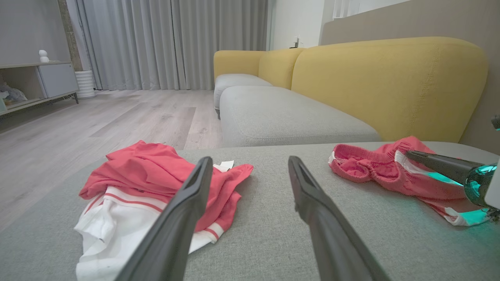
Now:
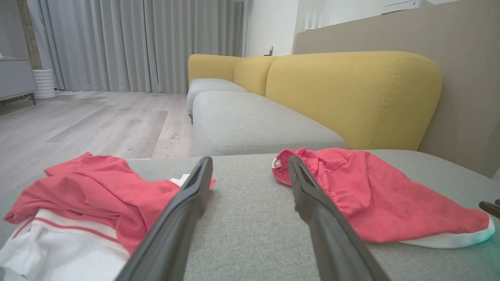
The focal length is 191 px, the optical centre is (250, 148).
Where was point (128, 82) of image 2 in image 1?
[158, 80]
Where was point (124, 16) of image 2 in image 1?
[153, 17]
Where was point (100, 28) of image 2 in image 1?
[132, 30]
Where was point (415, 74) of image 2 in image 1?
[457, 61]
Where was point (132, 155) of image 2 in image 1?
hidden
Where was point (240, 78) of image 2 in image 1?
[264, 72]
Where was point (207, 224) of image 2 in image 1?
[249, 205]
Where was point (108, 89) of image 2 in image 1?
[140, 87]
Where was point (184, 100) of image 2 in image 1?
[211, 96]
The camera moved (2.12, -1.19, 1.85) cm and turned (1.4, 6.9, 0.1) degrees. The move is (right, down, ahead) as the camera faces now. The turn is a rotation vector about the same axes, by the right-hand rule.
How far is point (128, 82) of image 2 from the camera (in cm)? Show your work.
Same point in image 1: (158, 80)
Lens distortion: small
With the camera's turn undone = (158, 80) rotated by (-1.4, -6.9, -0.1) degrees = (129, 81)
Disparity in x = 129 − 128 = 1 px, too small to triangulate
Depth by eye ≈ 316.8 cm
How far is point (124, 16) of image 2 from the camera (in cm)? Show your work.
Same point in image 1: (153, 17)
Lens distortion: too large to triangulate
Depth by eye ≈ 279.6 cm
